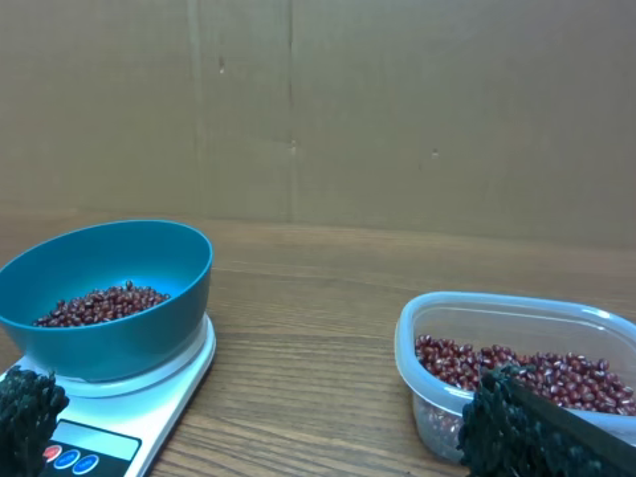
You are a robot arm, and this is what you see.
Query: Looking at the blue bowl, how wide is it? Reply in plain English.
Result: About 13.6 cm.
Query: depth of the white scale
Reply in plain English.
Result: Maybe 29.7 cm.
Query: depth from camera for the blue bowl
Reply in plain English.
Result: 40.8 cm.
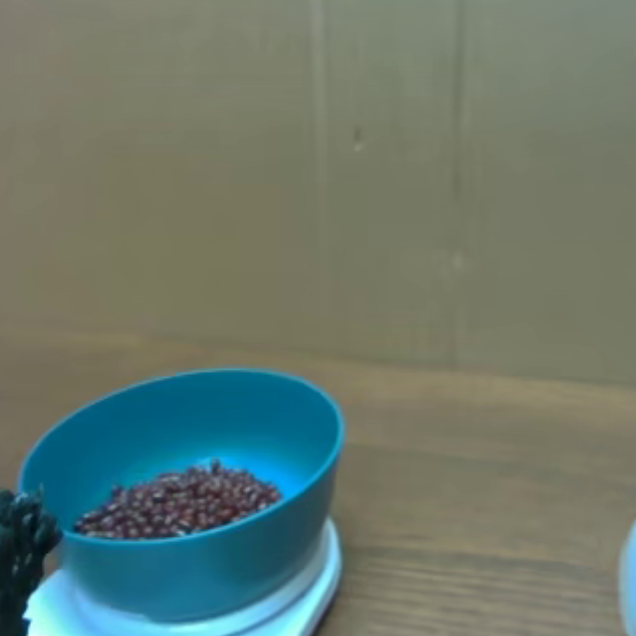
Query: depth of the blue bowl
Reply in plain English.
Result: Maybe 41.9 cm.
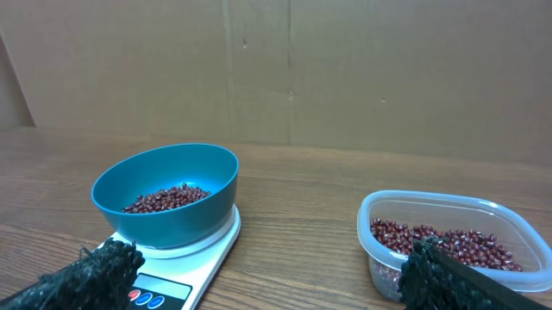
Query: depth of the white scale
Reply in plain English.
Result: Maybe 29.8 cm.
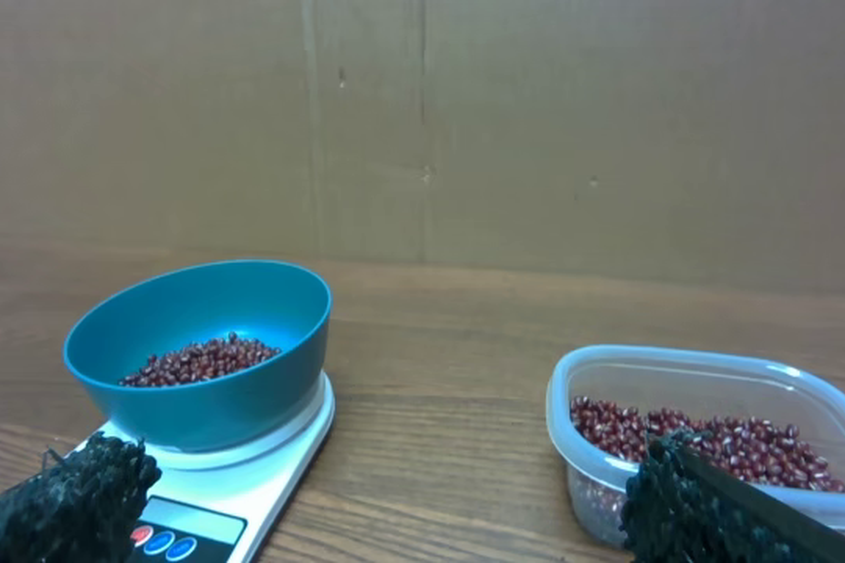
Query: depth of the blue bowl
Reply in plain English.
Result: Maybe 40.7 cm.
